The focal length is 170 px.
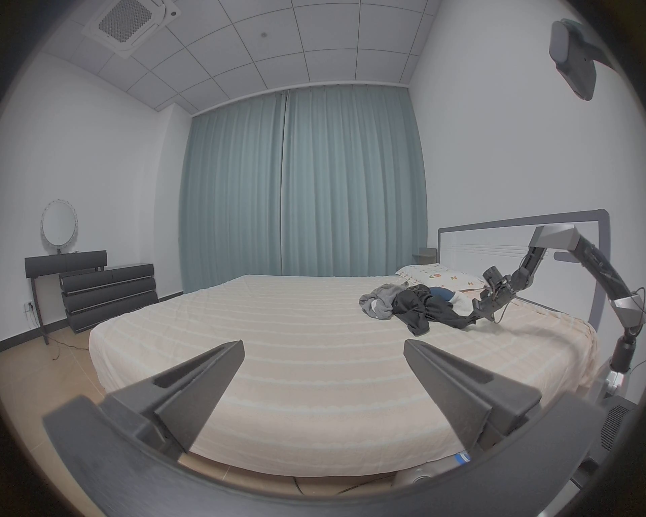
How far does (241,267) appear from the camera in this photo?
2.06 meters

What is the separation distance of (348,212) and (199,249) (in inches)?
79.69

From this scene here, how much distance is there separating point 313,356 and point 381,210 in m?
1.75

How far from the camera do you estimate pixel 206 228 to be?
2.06 metres

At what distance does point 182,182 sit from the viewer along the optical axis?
204.2cm

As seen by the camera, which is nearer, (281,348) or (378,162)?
(281,348)

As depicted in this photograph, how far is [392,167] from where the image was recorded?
179.7 centimetres

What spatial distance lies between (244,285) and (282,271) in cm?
75.5

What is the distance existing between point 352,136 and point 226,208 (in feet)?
5.86

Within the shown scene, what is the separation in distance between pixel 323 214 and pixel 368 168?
0.75 m

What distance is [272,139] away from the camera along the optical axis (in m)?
1.88

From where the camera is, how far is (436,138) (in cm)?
136.2

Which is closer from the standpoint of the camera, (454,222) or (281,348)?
(281,348)

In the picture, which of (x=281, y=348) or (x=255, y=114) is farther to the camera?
(x=255, y=114)

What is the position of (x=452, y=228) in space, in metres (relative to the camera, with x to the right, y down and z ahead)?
(1.135, -0.261, 1.297)

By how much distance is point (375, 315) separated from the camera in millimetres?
690

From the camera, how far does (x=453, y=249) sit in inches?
50.44

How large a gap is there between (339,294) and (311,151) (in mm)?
1692

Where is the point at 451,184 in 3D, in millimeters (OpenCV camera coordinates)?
(1158, -662, 1269)

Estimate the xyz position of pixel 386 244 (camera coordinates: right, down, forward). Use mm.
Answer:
(718, -150, 1887)

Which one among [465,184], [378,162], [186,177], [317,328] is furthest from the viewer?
[186,177]

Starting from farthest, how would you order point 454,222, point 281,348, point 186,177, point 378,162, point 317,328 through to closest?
1. point 186,177
2. point 378,162
3. point 454,222
4. point 317,328
5. point 281,348

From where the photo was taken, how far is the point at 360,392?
0.31 meters
